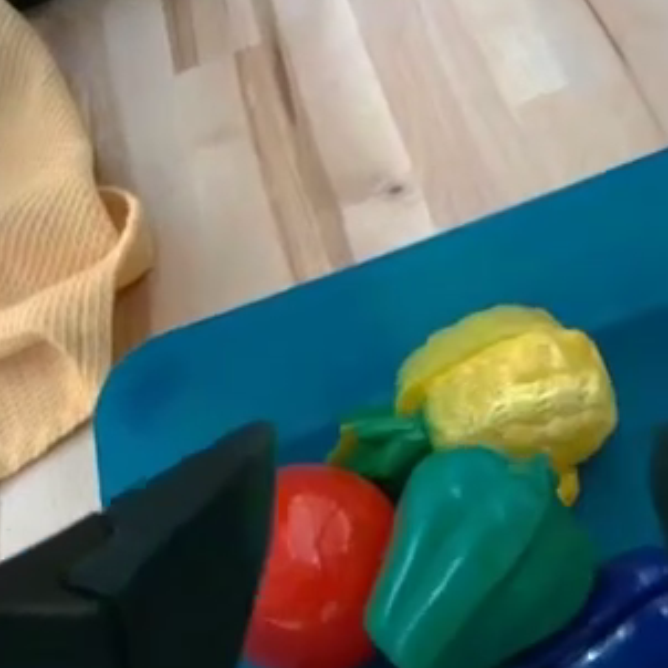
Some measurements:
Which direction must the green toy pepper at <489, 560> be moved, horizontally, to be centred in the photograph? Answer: left
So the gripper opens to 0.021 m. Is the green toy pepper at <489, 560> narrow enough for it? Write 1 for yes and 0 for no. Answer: 0
